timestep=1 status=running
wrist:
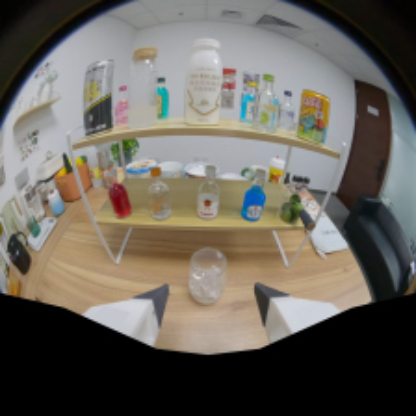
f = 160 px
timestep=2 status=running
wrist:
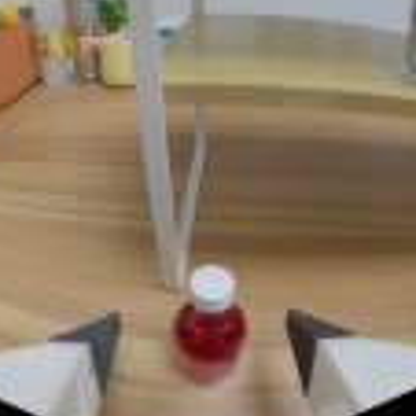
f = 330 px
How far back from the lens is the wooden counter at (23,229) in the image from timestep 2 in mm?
The wooden counter at (23,229) in the image from timestep 2 sits about 276 millimetres away.
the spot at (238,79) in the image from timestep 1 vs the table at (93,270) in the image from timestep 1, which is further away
The spot at (238,79) in the image from timestep 1 is deeper.
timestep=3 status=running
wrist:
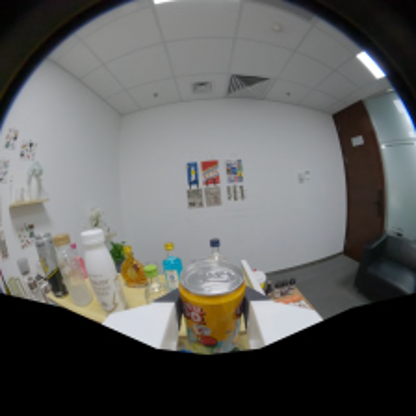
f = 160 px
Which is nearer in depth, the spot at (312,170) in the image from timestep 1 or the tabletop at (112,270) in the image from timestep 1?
Should be the tabletop at (112,270) in the image from timestep 1.
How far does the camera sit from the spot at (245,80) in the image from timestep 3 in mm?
Estimated at 1429 millimetres.
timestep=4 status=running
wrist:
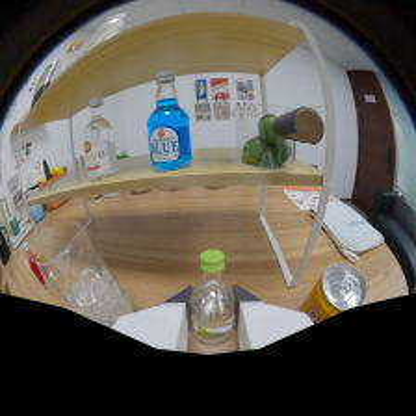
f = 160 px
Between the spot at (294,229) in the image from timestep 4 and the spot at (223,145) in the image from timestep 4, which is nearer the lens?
The spot at (294,229) in the image from timestep 4 is closer.
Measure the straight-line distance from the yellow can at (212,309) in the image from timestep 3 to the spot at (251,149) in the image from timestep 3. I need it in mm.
It's about 2105 millimetres.
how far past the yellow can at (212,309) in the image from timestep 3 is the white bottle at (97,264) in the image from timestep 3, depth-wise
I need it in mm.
That's about 91 millimetres.
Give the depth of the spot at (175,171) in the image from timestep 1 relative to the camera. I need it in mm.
The camera is 646 millimetres from the spot at (175,171) in the image from timestep 1.
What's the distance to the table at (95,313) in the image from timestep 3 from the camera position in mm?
Maybe 187 millimetres.
